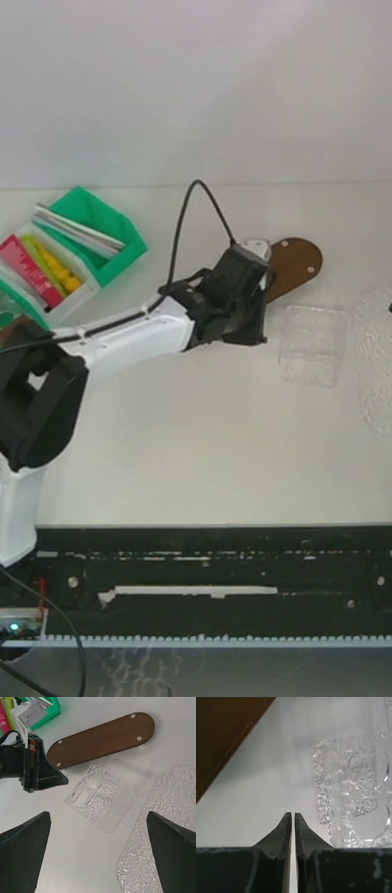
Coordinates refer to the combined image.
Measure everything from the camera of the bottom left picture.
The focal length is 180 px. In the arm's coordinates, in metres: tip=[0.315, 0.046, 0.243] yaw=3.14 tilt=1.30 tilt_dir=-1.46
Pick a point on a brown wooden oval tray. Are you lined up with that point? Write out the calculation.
Brown wooden oval tray: pixel (105, 737)
Spot straight below the gripper: (144, 845)
Error right in the picture ≈ -0.068 m
Error up in the picture ≈ 0.269 m
Picture right, in the arm's axes = (cos(yaw), sin(yaw)) = (cos(3.14), sin(3.14)) = (-1.000, 0.002)
Picture up, in the arm's axes = (-sin(yaw), cos(yaw)) = (-0.002, -1.000)
Move = error right × picture right + error up × picture up = -0.068 × (-1.000, 0.002) + 0.269 × (-0.002, -1.000) = (0.067, -0.269) m
Target = tip + move = (0.315, 0.046) + (0.067, -0.269) = (0.382, -0.223) m
Length of the move = √(0.067² + (-0.269)²) = 0.277 m
Lined up (within 0.02 m)? 0.277 ≥ 0.02, so no
